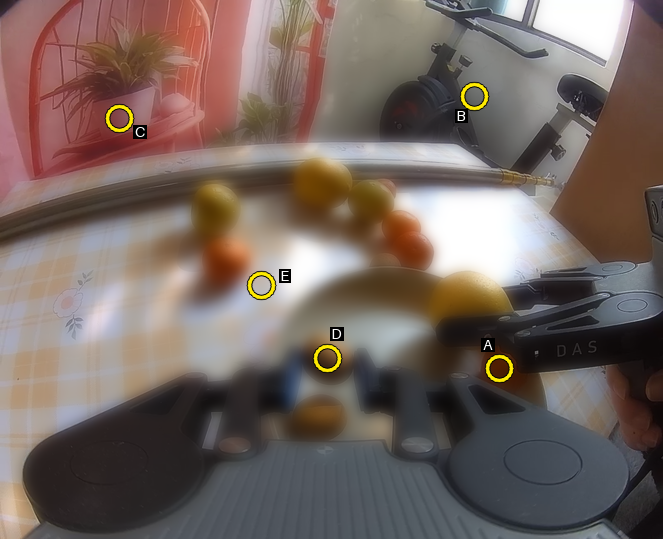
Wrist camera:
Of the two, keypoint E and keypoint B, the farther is keypoint B.
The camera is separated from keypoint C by 0.441 m.
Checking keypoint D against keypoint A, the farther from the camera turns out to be keypoint A.
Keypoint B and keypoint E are 1.458 m apart.
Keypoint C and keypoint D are 0.609 m apart.
